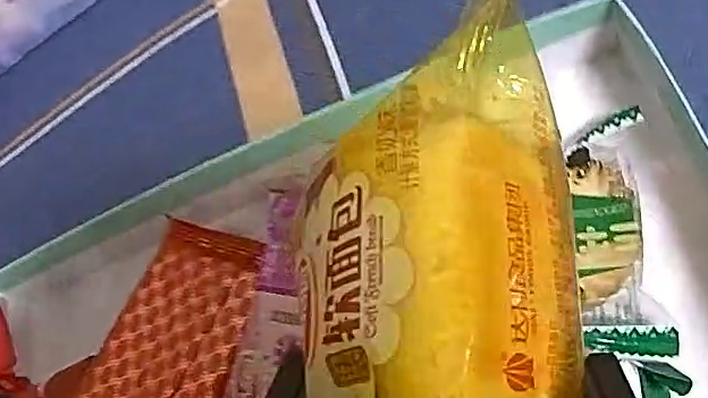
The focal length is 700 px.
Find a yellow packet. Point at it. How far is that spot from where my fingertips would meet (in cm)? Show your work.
Where the fingertips would meet: pixel (447, 375), depth ~ 12.9 cm
Yellow packet: pixel (432, 222), depth ~ 10.0 cm
Ahead = object depth - fingertip depth = 10.0 - 12.9 = -2.9 cm
Right of the fingertips ~ -0.2 cm
Down from the fingertips ~ -3.1 cm
Total distance = sqrt(ahead**2 + right**2 + down**2) = sqrt((-2.9)**2 + (-0.2)**2 + (-3.1)**2) = 4.2 cm
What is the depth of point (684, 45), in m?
0.240
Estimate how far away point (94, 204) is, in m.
0.301
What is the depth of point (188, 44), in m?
0.321
